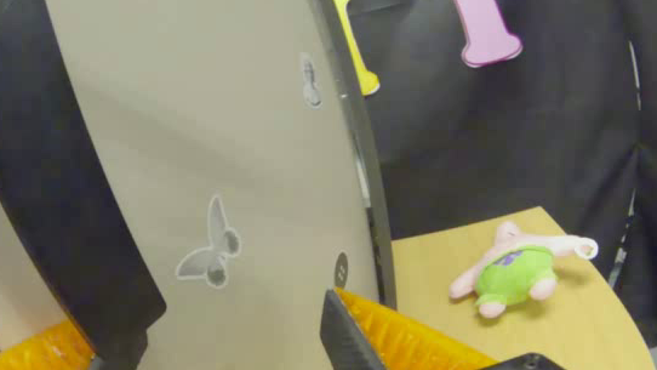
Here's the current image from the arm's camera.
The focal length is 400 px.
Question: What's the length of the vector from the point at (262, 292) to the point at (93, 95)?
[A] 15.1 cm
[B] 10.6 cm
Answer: A

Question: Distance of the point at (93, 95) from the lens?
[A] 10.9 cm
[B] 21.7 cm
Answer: A

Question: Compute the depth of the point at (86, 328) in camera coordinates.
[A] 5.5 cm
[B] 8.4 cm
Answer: B

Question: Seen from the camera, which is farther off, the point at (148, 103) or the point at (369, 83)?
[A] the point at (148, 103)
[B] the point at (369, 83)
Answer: B

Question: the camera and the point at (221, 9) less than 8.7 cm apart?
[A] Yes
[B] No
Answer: B

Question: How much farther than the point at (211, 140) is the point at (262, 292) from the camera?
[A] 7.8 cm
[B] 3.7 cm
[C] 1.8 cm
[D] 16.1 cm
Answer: B

